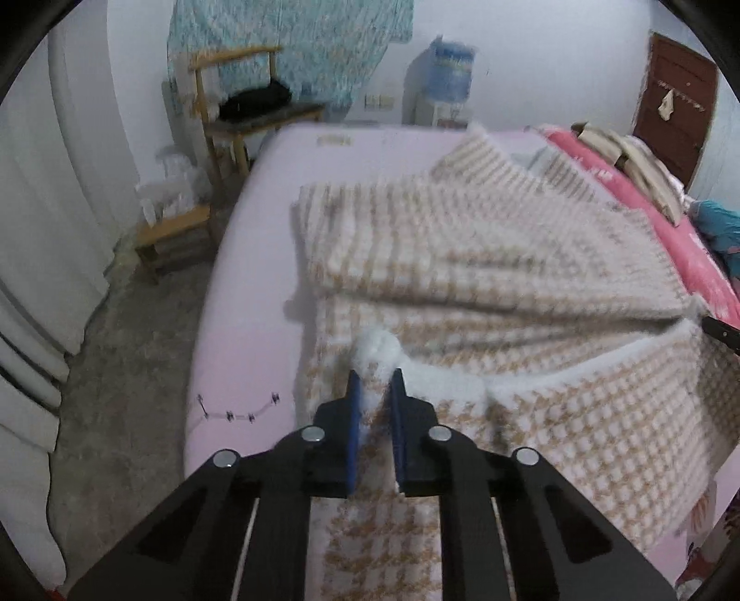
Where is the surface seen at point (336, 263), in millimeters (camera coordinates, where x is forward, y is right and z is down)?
(161, -19, -28)

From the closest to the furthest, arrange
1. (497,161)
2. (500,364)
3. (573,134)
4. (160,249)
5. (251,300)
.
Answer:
(500,364) → (251,300) → (497,161) → (573,134) → (160,249)

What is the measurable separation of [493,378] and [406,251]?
0.299 feet

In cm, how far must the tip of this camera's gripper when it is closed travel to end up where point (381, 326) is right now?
3.5

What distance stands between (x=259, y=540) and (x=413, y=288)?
139 millimetres

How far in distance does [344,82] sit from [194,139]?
2.795 ft

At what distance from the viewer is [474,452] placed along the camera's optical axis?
0.067m

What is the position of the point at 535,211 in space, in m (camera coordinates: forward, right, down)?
(0.220, 0.154, -0.093)

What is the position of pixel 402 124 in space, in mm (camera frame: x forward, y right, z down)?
(1447, 196, -1135)

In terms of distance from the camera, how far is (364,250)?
0.563 feet

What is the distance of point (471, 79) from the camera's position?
110.9cm

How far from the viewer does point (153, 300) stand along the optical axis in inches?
30.48

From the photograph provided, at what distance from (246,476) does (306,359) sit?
103mm

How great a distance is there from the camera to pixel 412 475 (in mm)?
65

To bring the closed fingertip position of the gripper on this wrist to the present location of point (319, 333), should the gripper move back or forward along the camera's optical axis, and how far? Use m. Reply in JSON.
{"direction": "forward", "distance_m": 0.025}

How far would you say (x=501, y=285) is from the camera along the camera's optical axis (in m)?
0.160

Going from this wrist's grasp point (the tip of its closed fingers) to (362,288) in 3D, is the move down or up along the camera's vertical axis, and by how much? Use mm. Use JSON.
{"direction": "up", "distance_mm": 48}

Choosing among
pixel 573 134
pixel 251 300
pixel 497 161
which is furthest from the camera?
pixel 573 134

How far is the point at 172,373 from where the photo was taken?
24.84 inches

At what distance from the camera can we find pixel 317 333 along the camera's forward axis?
0.157m

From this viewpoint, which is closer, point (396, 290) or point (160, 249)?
point (396, 290)

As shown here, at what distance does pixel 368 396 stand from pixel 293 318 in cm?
9.2

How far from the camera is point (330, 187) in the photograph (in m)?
0.232

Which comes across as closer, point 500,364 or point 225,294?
point 500,364

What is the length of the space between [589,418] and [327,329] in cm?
15.6

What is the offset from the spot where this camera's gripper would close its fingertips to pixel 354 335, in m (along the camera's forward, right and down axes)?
(0.018, -0.008, -0.022)

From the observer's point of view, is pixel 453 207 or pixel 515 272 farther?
pixel 453 207
